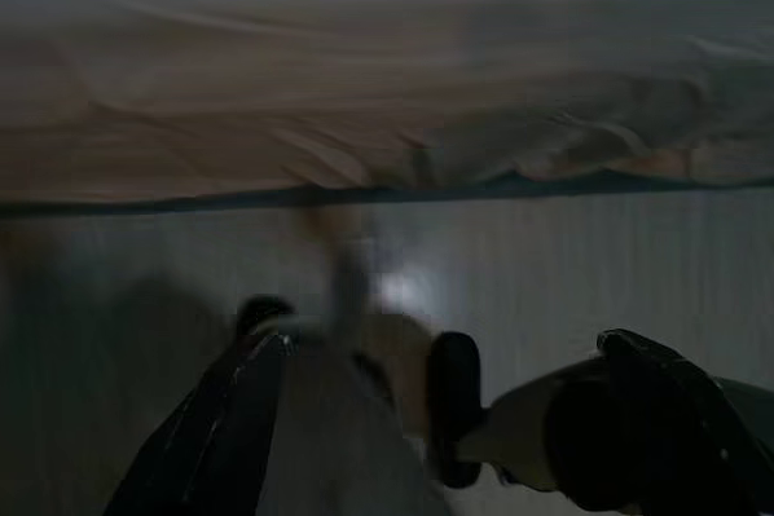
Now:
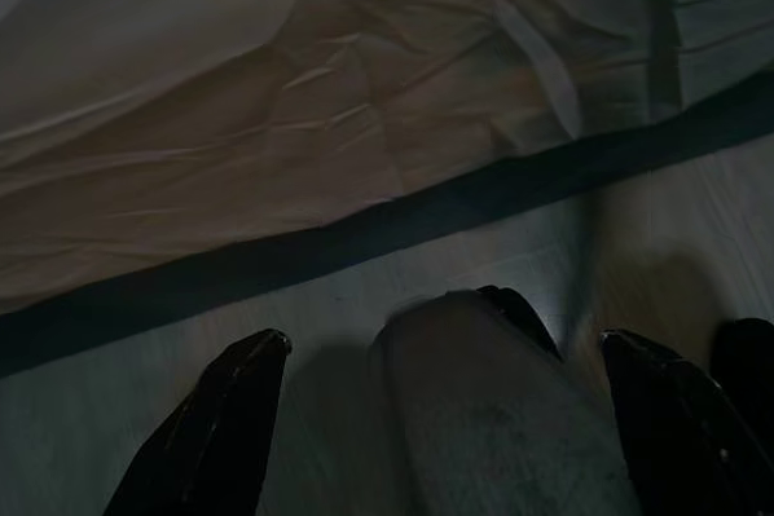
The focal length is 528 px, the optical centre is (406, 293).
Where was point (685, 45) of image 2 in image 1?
[433, 172]
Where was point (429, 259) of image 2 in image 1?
[243, 221]
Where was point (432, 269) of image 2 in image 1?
[244, 231]
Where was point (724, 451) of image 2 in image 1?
on the gripper
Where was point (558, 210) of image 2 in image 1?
[366, 211]
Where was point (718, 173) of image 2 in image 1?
[498, 220]
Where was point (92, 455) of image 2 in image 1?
out of view
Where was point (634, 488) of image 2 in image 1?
on the gripper
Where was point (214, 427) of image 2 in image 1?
on the gripper
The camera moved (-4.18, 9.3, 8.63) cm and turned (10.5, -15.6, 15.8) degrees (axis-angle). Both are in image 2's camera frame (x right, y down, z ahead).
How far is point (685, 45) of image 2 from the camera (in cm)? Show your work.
Match in image 1: (433, 172)
Lens distortion: small
With the camera's turn undone = (433, 172) rotated by (-10.5, 15.6, -15.8) degrees = (557, 244)
Parallax in y = 244 - 45 = 199 px
Pixels from centre = 244 - 293 = -49 px
Depth = (focal length * move down - pixels from centre * move ahead) / parallax = (528 * 9.3 - (-49) * 8.63) / 199 = (4910.4 - (-422.87)) / 199 = 5333.27 / 199 = 26.8 cm
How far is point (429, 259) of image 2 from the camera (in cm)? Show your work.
Match in image 1: (243, 221)
Lens distortion: small
With the camera's turn undone = (243, 221) rotated by (-10.5, 15.6, -15.8) degrees = (391, 344)
Parallax in y = 344 - 259 = 85 px
Pixels from centre = 344 - 293 = 51 px
Depth = (focal length * move down - pixels from centre * move ahead) / parallax = (528 * 9.3 - 51 * 8.63) / 85 = (4910.4 - 440.13) / 85 = 4470.27 / 85 = 52.6 cm
